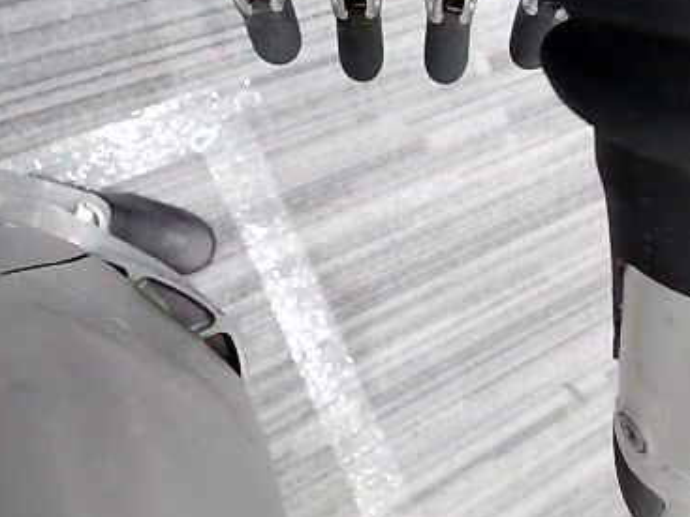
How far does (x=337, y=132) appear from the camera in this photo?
1.886 feet

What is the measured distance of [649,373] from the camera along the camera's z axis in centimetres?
7.1

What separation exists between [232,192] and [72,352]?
0.408 metres

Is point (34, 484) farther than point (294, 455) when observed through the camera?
No

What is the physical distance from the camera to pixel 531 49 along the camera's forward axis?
16.5 centimetres

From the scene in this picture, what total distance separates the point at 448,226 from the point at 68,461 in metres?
0.512

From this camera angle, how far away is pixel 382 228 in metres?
0.594

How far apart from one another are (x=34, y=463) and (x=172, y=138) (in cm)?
45.8

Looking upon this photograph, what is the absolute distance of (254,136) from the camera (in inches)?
22.01

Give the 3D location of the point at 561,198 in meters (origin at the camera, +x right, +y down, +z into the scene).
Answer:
(0.250, -0.070, 0.625)

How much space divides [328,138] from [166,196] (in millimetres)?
162

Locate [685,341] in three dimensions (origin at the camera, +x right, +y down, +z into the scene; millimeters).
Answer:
(40, 10, 64)

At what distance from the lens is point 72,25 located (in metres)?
0.523

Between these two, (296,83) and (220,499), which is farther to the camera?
(296,83)

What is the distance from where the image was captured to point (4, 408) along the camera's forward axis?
13.1cm

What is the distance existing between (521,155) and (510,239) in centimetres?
9.7

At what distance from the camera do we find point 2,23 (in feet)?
1.692

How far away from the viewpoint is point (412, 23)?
57.6 centimetres

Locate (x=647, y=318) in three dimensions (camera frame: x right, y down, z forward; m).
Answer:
(0.038, 0.008, 0.067)

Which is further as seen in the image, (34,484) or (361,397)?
(361,397)
